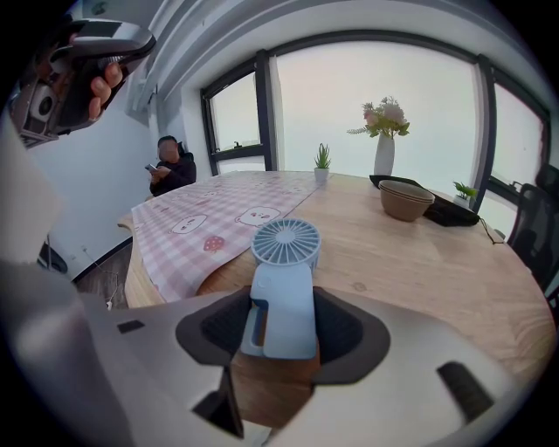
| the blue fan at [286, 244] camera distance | 4.4 in. |
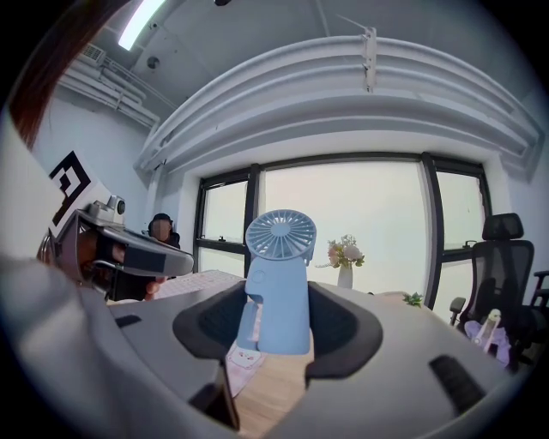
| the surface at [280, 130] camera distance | 38.2 in. |
